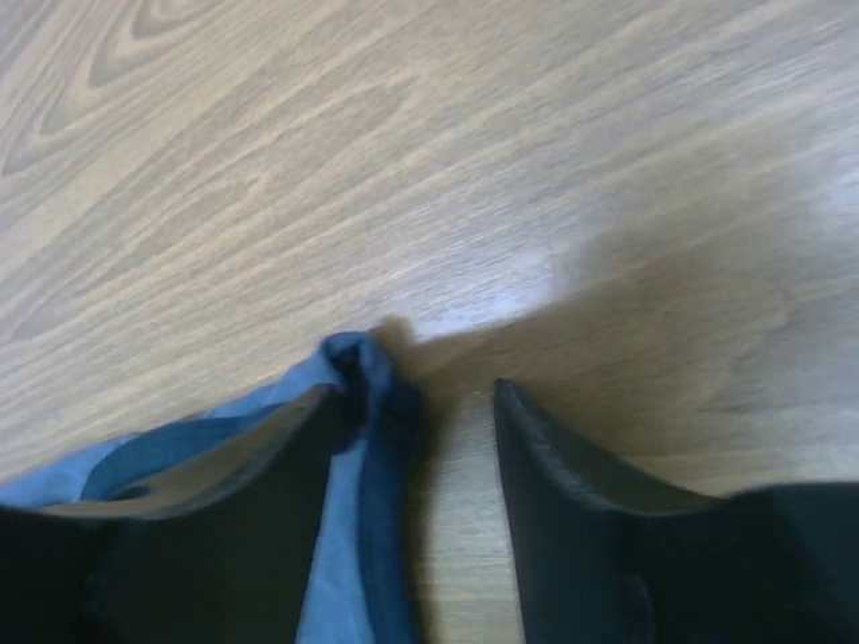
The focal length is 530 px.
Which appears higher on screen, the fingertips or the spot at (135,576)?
the fingertips

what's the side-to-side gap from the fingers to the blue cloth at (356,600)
left 2 cm

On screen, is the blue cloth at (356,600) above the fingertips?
no

